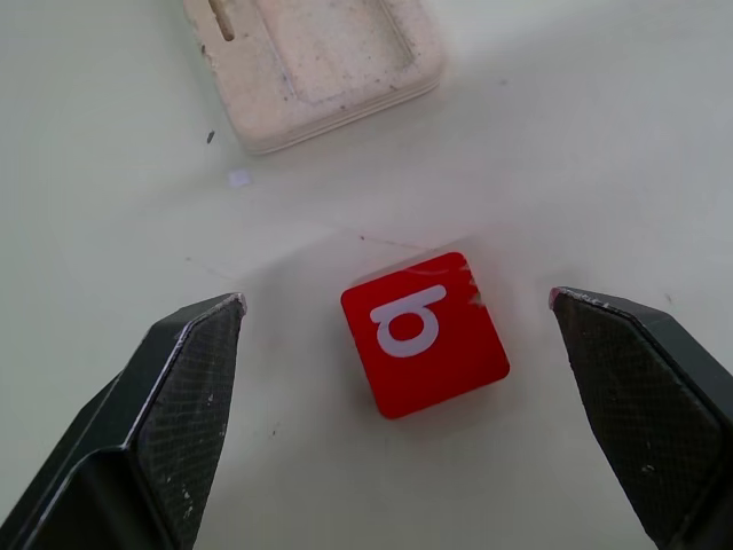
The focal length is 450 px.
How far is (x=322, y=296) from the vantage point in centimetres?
11.0

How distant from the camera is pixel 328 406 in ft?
0.34

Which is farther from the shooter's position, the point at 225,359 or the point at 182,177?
the point at 182,177

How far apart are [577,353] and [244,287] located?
0.08m

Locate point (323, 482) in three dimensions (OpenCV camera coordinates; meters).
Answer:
(-0.008, 0.046, 0.099)

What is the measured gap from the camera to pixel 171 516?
6.2 centimetres

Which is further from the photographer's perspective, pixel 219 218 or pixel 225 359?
pixel 219 218

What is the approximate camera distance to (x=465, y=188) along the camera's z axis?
113 mm

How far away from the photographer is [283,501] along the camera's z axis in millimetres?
97

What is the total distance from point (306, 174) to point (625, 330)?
0.261 ft

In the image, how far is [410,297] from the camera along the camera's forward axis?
3.97 inches

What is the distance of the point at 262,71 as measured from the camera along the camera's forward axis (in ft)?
0.39

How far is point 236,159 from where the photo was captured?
118 millimetres

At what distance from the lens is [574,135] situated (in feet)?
0.38

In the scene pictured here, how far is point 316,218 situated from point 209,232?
0.091ft

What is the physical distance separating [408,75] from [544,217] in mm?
51

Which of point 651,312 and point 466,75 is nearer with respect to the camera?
point 651,312

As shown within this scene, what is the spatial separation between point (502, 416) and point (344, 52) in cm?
9.9

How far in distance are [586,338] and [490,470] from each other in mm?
34

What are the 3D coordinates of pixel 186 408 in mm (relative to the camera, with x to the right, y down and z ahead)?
(-26, 20, 68)

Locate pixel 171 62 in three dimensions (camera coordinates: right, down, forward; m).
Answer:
(-0.052, -0.058, 0.123)
